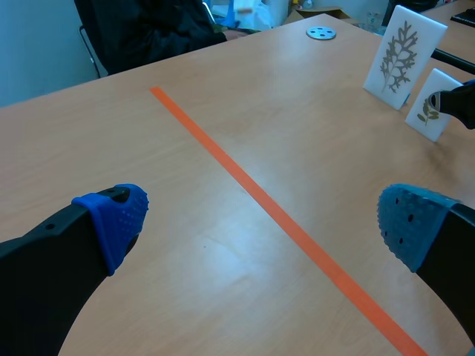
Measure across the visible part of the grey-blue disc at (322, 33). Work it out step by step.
Actual size ≈ 6.9 cm
Opposite edges: (306, 33), (335, 33)
Size in the image = 335 - 306 = 29 px
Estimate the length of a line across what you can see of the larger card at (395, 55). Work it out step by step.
Actual size ≈ 8.5 cm
Opposite edges: (379, 48), (424, 68)
Size in the image = √((424 - 379)² + (68 - 48)²) = 49 px
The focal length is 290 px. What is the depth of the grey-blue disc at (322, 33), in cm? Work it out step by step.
Depth = focal length × actual size / size in the image = 290 × 6.9 / 29 = 69.0 cm
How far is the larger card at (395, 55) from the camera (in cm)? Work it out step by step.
Depth = focal length × actual size / size in the image = 290 × 8.5 / 49 = 50.3 cm
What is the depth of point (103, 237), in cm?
8.7
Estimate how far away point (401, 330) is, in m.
0.279
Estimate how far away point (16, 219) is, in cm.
35.5
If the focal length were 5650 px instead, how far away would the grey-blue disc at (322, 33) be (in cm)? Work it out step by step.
Depth = focal length × actual size / size in the image = 5650 × 6.9 / 29 = 1344.3 cm
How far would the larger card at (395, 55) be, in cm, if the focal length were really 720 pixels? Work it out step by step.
Depth = focal length × actual size / size in the image = 720 × 8.5 / 49 = 124.9 cm
